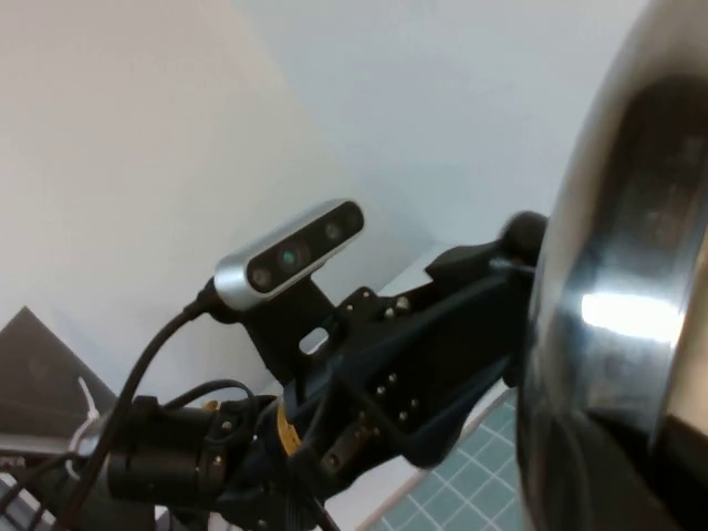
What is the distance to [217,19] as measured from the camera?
121.2 centimetres

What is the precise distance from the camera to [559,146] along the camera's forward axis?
30.31 inches

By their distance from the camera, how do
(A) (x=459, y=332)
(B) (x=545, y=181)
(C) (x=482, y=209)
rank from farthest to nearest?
(C) (x=482, y=209)
(B) (x=545, y=181)
(A) (x=459, y=332)

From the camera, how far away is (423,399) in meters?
0.225

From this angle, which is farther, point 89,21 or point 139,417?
point 89,21

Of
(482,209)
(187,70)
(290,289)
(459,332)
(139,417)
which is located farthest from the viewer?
(187,70)

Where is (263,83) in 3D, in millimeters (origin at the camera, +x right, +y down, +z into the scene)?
(-165, -367, 1259)

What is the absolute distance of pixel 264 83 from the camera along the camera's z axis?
1.259m

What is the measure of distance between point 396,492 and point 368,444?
561mm

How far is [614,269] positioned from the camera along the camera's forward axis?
0.108 meters

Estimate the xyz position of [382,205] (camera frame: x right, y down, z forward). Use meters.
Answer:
(0.061, -0.151, 1.349)

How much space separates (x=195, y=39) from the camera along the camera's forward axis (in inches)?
47.51

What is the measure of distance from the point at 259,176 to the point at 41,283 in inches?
16.99

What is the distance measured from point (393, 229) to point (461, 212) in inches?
11.91

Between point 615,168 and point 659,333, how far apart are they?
1.11 inches

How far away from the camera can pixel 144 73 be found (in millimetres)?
1188

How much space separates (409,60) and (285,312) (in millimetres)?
690

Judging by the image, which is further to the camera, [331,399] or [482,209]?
[482,209]

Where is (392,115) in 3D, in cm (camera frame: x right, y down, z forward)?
(6.2, -25.5, 104.0)

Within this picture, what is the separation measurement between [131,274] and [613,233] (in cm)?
120.4

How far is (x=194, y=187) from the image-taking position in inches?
48.99

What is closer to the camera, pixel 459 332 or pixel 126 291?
pixel 459 332

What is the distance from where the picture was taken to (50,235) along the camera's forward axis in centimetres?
117.7
